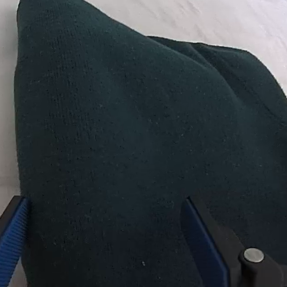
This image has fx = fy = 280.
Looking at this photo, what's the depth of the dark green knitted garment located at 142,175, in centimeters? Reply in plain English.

From the viewpoint of this photo, the dark green knitted garment located at 142,175 is 13.9 cm away.

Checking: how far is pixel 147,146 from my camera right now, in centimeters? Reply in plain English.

The camera is separated from pixel 147,146 by 14.9 cm.

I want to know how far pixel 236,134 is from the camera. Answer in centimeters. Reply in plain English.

The camera is separated from pixel 236,134 by 18.7 cm.

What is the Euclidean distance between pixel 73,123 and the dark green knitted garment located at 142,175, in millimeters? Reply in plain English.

The real-world distance between pixel 73,123 and the dark green knitted garment located at 142,175 is approximately 43 mm.

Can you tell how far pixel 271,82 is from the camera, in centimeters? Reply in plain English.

In camera coordinates, pixel 271,82 has a depth of 24.1 cm.

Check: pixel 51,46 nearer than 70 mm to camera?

No.

